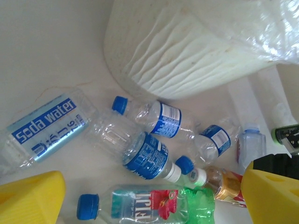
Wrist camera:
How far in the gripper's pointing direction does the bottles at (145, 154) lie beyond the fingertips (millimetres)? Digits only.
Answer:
139
